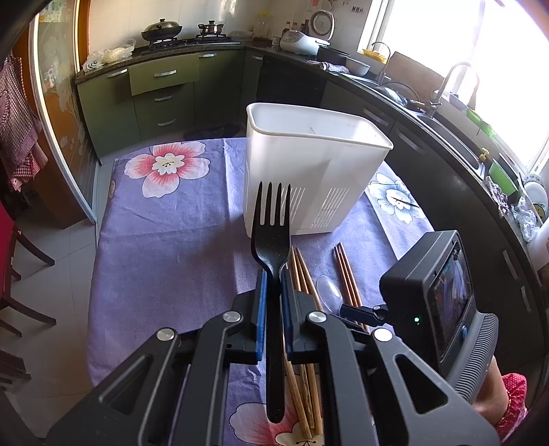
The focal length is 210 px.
the spot at pixel 211,218 observed depth: 28.3 cm
nearer item, the spot at pixel 202,169 vs the spot at pixel 242,81: the spot at pixel 202,169
the spot at pixel 238,89 ↔ the spot at pixel 242,81 distance: 8.0 cm
sensor-to-spot at pixel 255,55 distance: 112.7 cm
the spot at pixel 373,106 camera distance: 67.7 cm
the spot at pixel 238,89 depth (from camera): 147.0 cm
the spot at pixel 408,214 camera depth: 36.4 cm
